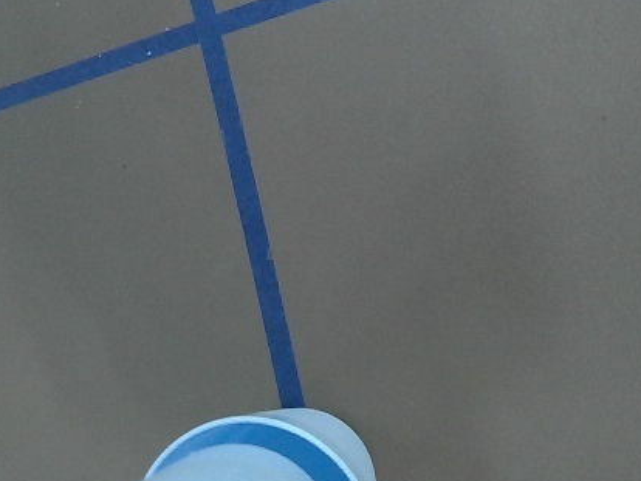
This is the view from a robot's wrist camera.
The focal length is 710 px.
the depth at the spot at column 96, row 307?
12.3 in

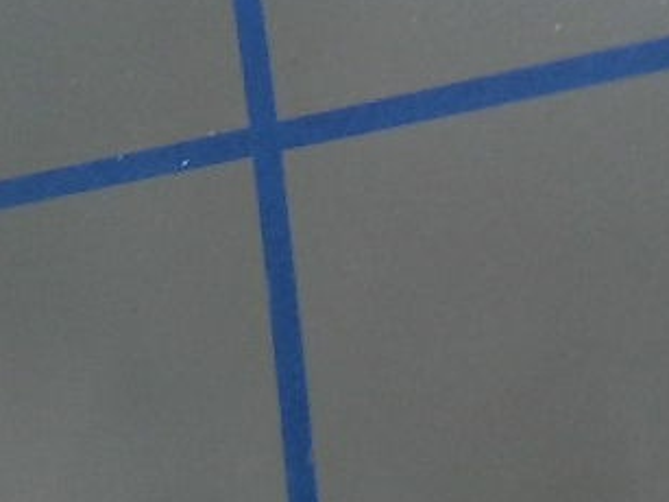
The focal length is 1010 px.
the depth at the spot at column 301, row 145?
13.1 in

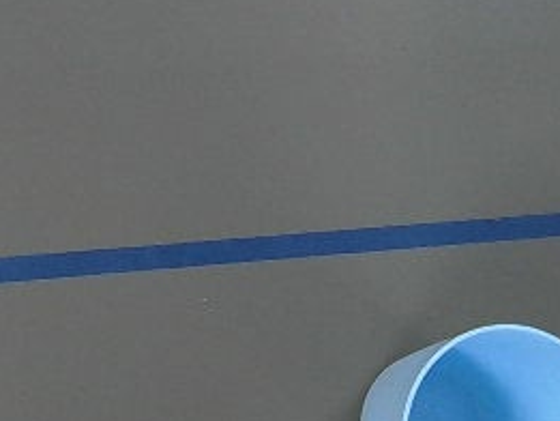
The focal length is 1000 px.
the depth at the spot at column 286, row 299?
15.3 in

